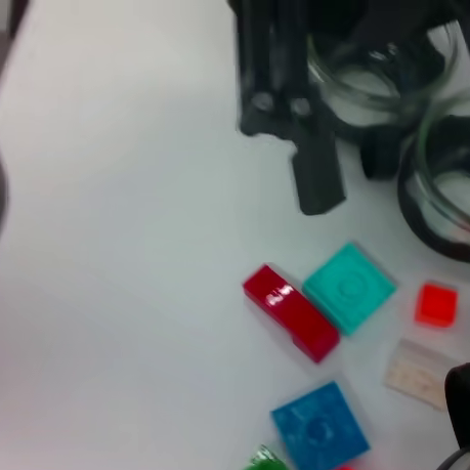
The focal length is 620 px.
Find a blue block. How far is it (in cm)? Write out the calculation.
Position in the image: (321, 432)
Edges: (303, 397), (337, 466)
Size in pixels = √((337 − 303)² + (466 − 397)²) = 77 px
Actual size ≈ 3.1 cm
Distance from the camera = focal length × actual size / size in pixels = 620 × 3.1 / 77 = 25.0 cm
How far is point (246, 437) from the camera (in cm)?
26.9
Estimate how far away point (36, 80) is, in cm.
32.7
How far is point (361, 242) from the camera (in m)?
0.305
